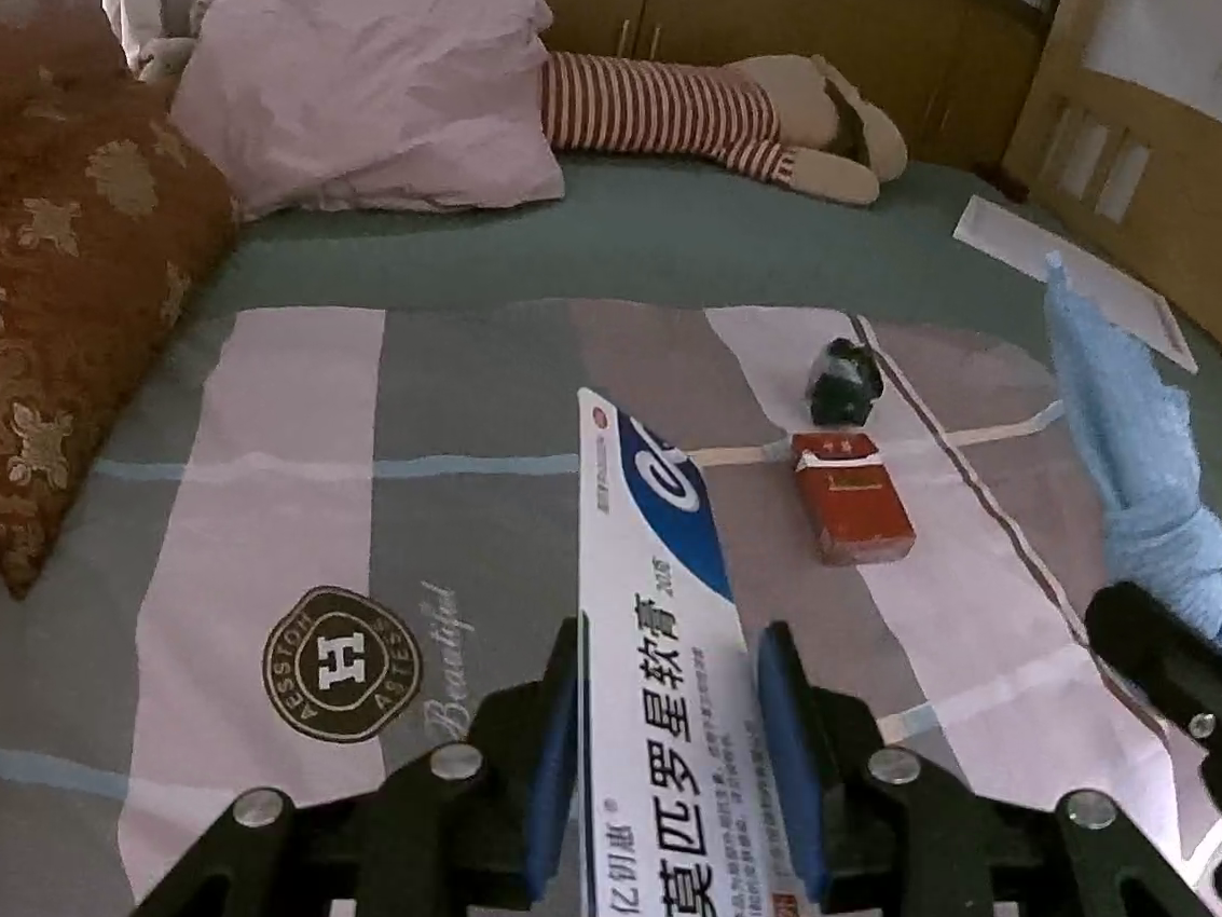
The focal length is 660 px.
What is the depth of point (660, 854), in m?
0.080
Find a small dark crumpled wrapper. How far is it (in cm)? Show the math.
Pixel: (845, 382)
Opposite edges: (815, 378), (880, 396)
Apparent span = sqrt((880 - 815)^2 + (396 - 378)^2) = 67 px
Real span: about 5.0 cm
Depth = focal length * real span / apparent span = 660 * 5.0 / 67 = 49.3 cm
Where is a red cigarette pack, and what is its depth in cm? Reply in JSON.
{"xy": [850, 505], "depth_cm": 39.4}
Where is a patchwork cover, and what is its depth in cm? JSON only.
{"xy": [289, 428], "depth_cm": 37.4}
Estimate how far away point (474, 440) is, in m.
0.403
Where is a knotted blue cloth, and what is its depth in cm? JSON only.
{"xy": [1130, 428], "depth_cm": 11.3}
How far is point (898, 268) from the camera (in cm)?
78.8
